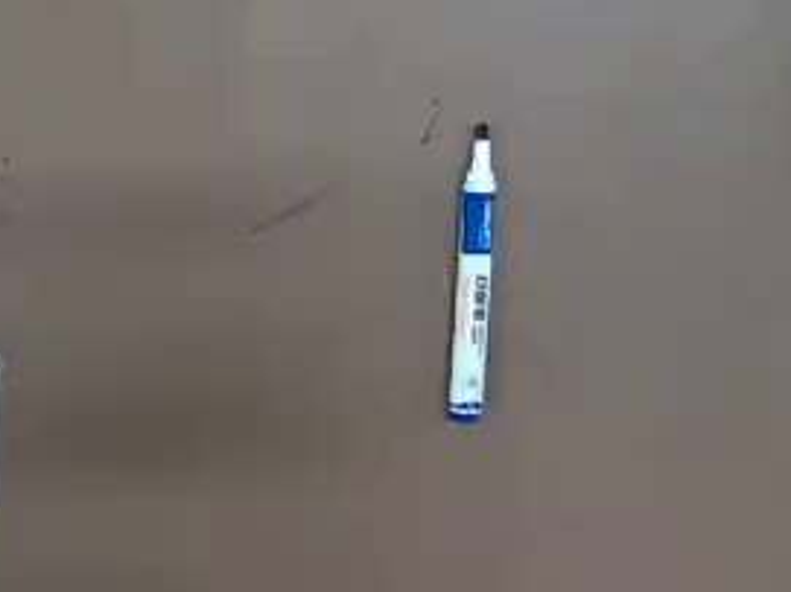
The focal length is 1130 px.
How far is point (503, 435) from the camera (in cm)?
54.0
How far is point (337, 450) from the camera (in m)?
0.542
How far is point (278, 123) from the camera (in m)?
0.510
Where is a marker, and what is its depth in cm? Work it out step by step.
Pixel: (474, 278)
Edge pixels: (466, 421), (481, 124)
Size in pixels = sqrt((481 - 466)**2 + (421 - 124)**2) = 297 px
Physical size ~ 13.6 cm
Distance = focal length * physical size / size in pixels = 1130 * 13.6 / 297 = 51.7 cm
